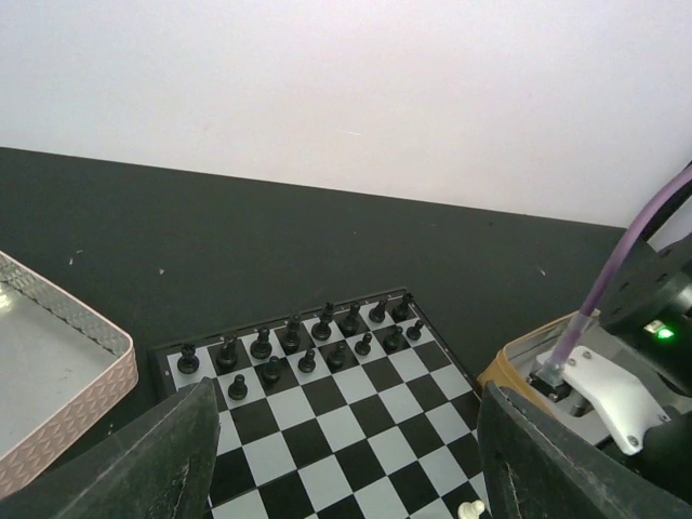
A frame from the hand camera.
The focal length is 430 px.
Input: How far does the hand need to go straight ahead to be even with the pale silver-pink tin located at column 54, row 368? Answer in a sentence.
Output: The remaining forward travel before the fingers are even with the pale silver-pink tin located at column 54, row 368 is 18.9 cm.
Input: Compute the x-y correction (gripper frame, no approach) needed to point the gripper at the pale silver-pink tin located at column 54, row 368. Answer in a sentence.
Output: To line the gripper up with the pale silver-pink tin located at column 54, row 368 in its own frame, it should move 23.7 cm to the left and 14.9 cm down.
